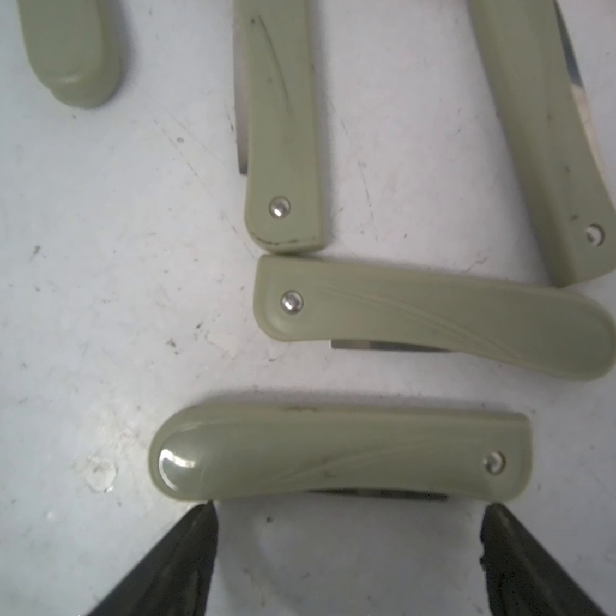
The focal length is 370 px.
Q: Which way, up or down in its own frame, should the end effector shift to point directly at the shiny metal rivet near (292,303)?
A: It's up.
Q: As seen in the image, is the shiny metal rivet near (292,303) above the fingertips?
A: Yes.
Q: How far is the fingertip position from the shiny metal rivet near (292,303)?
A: I estimate 2.2 in.
